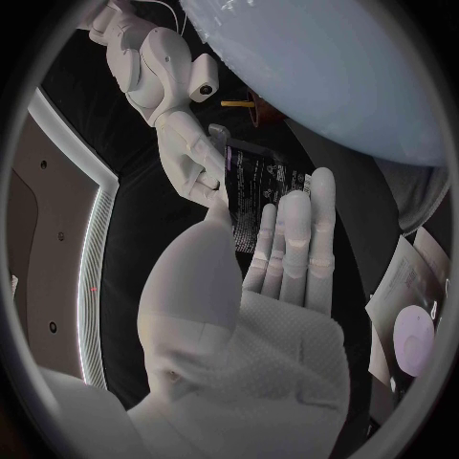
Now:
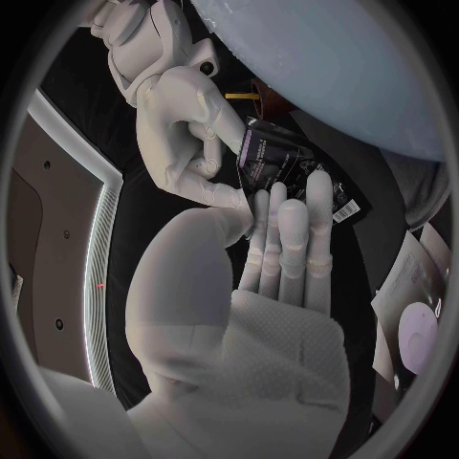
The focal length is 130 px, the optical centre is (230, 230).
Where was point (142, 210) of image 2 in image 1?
[137, 215]
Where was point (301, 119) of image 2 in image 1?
[295, 126]
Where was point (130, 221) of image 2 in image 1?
[125, 225]
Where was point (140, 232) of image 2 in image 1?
[135, 237]
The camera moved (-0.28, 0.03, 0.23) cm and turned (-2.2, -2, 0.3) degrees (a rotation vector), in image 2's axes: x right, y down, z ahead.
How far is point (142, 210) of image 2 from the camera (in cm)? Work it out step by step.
Match in image 1: (137, 215)
Lens distortion: too large to triangulate
Depth ≈ 84.9 cm
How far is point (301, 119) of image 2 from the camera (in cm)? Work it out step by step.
Match in image 1: (295, 126)
Lens distortion: too large to triangulate
Depth ≈ 26.2 cm
